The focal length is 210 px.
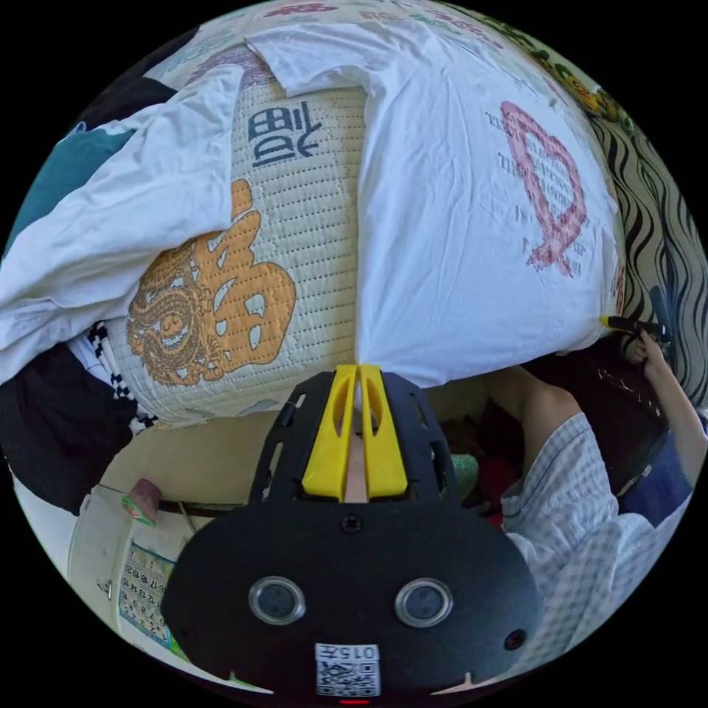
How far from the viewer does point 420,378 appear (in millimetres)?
214

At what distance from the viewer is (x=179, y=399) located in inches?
6.58

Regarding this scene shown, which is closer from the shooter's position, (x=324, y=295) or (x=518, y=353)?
(x=324, y=295)

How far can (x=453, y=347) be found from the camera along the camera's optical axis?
207 millimetres

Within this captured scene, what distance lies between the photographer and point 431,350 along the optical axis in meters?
0.203

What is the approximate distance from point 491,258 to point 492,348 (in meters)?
0.105

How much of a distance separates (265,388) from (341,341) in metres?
0.086

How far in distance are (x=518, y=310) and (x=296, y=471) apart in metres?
0.281

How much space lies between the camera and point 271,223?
0.446 ft

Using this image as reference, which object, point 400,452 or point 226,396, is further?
point 226,396

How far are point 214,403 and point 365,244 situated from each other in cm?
21.1

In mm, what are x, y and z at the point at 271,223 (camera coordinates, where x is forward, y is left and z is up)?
(136, 70, 110)

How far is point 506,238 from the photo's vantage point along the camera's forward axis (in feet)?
0.556

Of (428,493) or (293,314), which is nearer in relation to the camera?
(428,493)

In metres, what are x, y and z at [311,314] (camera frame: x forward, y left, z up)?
(0.168, 0.039, 0.039)

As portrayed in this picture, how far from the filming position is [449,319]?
19.3 centimetres

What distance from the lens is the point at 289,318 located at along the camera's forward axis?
0.540ft

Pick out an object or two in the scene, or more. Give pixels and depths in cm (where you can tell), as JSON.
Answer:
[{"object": "teal panel", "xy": [65, 174]}, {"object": "cream quilted bedspread", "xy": [310, 243], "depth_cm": 14.7}]
